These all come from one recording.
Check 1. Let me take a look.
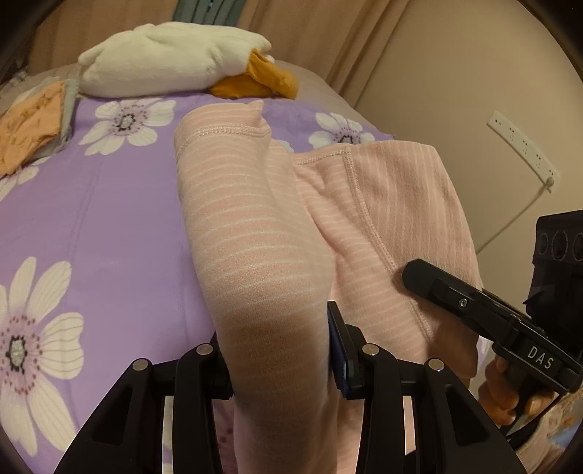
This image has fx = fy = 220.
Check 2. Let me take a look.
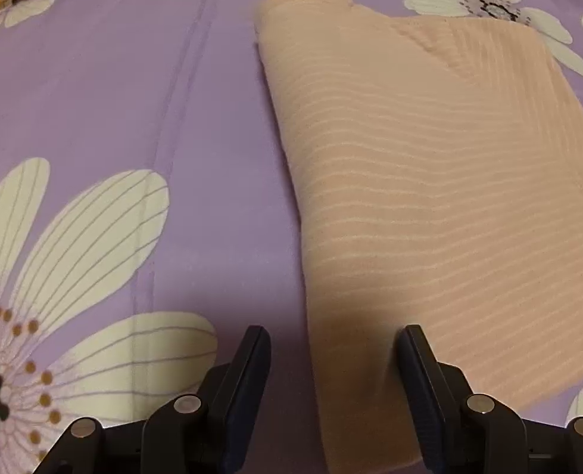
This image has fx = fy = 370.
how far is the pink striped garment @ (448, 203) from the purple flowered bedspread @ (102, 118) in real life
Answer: 19 centimeters.
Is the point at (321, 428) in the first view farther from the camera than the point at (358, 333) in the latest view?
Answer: No.
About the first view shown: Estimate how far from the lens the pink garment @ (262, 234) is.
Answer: 8 centimeters.
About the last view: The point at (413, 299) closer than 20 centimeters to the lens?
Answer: Yes.
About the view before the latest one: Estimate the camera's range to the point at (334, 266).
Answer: 13 centimeters.
